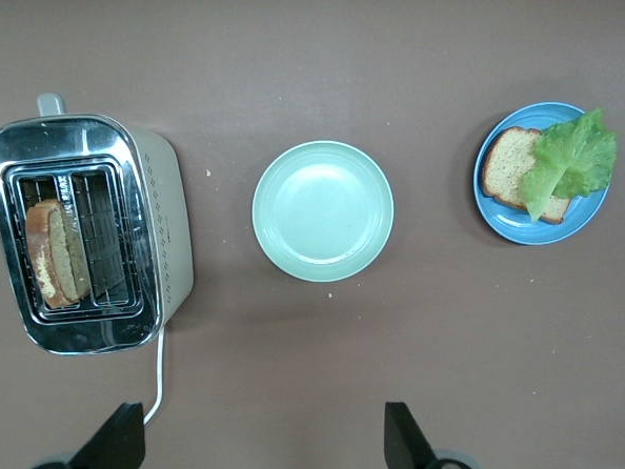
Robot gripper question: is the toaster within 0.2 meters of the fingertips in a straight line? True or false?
False

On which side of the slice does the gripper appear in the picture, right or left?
Right

